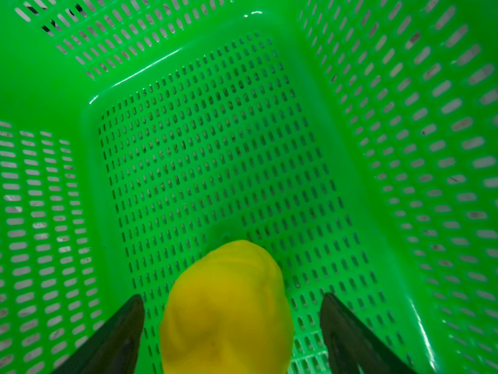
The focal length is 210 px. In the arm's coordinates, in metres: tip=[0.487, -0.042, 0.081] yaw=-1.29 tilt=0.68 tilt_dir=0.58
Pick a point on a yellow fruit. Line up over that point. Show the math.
Yellow fruit: at (226, 328)
Spot straight below the gripper: (230, 304)
Offset right in the picture ≈ 0.003 m
Offset up in the picture ≈ -0.001 m
Picture right, in the arm's axes = (cos(yaw), sin(yaw)) = (cos(-1.29), sin(-1.29)) = (0.277, -0.961)
Picture up, in the arm's axes = (-sin(yaw), cos(yaw)) = (0.961, 0.277)
Move = offset right × picture right + offset up × picture up = 0.003 × (0.277, -0.961) + (-0.001) × (0.961, 0.277) = (0.000, -0.003) m
Target = tip + move = (0.487, -0.042) + (0.000, -0.003) = (0.487, -0.045) m
Length of the move = √(0.000² + (-0.003)²) = 0.003 m
Lined up already (within 0.02 m)? 0.003 < 0.02, so yes
